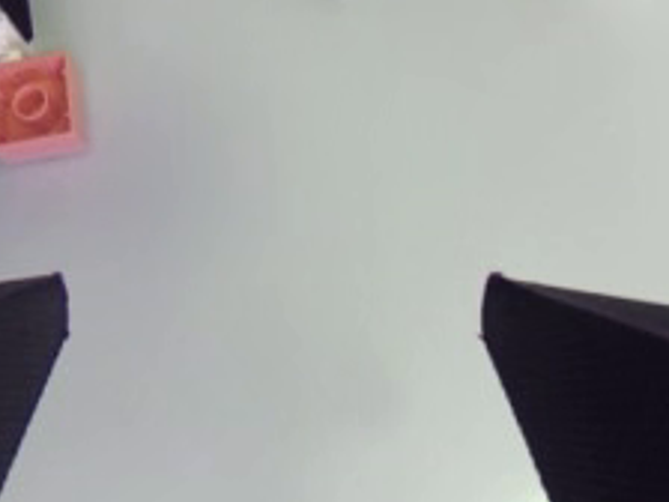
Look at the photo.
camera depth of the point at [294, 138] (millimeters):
241
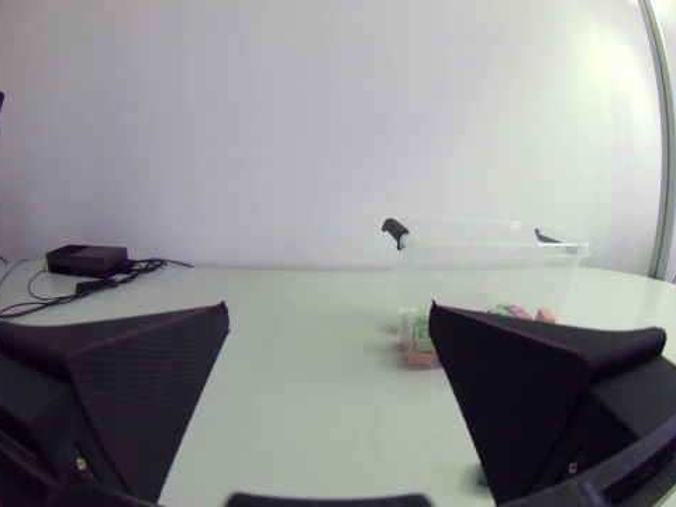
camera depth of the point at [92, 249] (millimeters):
679
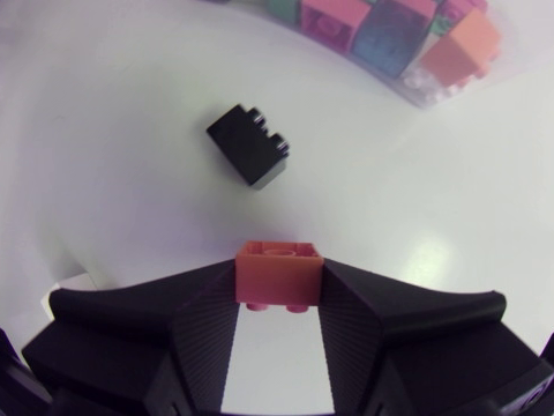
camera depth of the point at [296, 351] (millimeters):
135
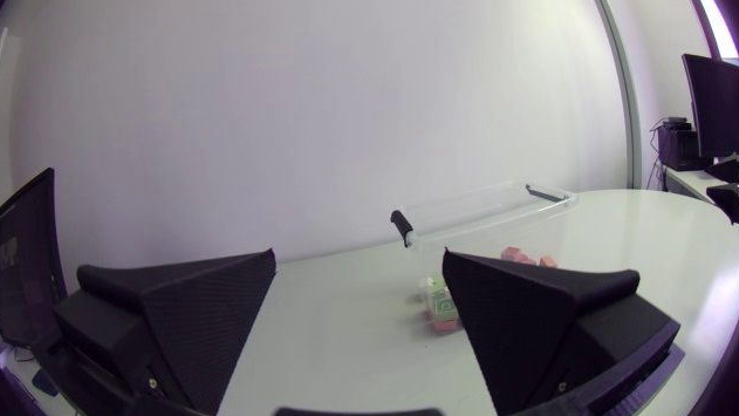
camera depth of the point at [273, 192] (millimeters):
729
